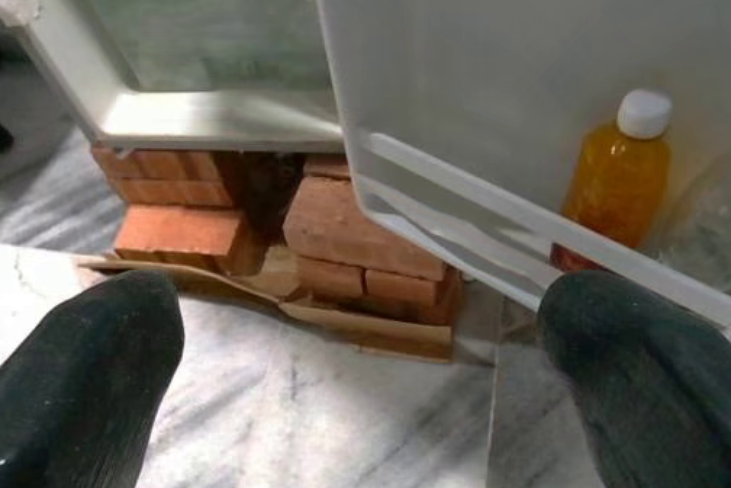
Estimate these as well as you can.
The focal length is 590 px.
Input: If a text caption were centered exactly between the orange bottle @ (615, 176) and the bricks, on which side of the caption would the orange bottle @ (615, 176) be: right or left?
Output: right
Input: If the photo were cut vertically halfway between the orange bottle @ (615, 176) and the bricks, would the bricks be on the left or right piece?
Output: left
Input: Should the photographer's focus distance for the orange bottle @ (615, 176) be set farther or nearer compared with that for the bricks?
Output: nearer
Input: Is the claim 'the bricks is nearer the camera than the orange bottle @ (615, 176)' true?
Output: no
